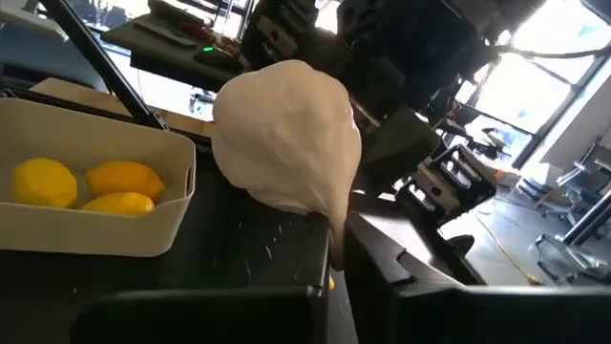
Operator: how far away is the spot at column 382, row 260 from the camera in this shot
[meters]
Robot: Around 0.070 meters.
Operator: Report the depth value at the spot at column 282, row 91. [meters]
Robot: Around 0.100 meters.
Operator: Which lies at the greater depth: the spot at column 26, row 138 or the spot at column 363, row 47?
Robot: The spot at column 26, row 138.
